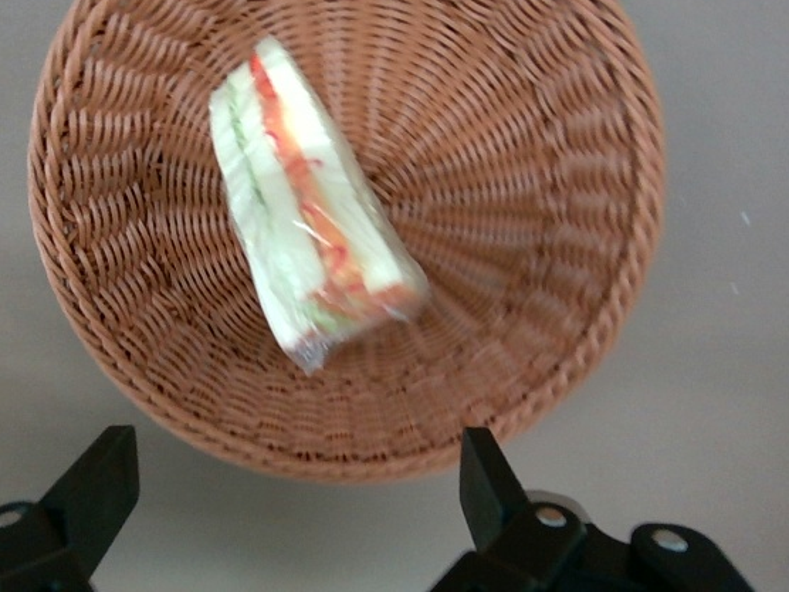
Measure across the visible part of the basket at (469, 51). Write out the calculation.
Real span ≈ 29.0 cm
Edge pixels: (30, 196), (661, 196)
Span in pixels = 661 − 30 = 631 px
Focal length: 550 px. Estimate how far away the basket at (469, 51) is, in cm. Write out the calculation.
Depth = focal length × real span ÷ span in pixels = 550 × 29.0 ÷ 631 = 25.3 cm
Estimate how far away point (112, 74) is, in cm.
25.2
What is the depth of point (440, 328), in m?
0.317
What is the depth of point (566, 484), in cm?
36.7
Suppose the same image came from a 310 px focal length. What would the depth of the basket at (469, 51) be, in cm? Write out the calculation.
Depth = focal length × real span ÷ span in pixels = 310 × 29.0 ÷ 631 = 14.2 cm
